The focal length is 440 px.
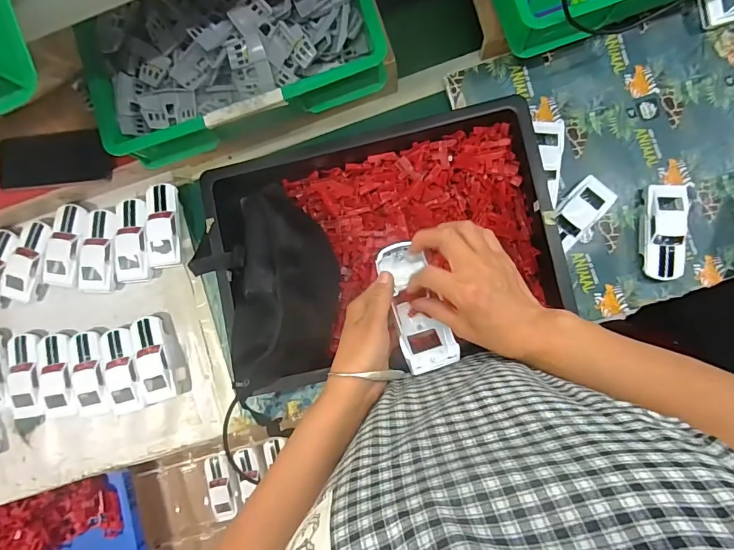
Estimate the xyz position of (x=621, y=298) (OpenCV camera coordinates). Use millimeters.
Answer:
(363, 34, 625)

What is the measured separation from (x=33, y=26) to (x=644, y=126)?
723mm

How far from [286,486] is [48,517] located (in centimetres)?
94.8

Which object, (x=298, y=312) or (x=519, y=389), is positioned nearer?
(x=519, y=389)

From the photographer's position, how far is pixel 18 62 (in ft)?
1.067

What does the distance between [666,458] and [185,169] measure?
0.709 metres

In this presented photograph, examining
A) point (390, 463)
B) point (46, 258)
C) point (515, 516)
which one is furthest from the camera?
point (46, 258)

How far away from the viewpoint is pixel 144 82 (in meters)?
0.553

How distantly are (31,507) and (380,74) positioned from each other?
3.744 ft

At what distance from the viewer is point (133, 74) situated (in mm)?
555

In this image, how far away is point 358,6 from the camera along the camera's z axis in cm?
52.4

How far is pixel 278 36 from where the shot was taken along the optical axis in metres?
0.508

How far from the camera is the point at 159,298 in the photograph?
2.328ft

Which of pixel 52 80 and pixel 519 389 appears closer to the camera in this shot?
pixel 519 389

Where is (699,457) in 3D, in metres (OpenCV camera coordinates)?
(0.157, 0.086, 0.206)

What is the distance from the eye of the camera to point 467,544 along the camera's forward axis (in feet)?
0.593

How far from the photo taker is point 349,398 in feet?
1.253

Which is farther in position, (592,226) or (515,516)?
(592,226)

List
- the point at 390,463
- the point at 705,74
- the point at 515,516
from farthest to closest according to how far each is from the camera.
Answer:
the point at 705,74 → the point at 390,463 → the point at 515,516

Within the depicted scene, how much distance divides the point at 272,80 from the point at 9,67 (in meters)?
0.269

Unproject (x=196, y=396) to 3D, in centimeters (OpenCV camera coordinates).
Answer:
(-27.1, 19.3, 69.6)

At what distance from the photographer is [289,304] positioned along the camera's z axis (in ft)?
1.853

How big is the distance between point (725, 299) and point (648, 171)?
235 mm
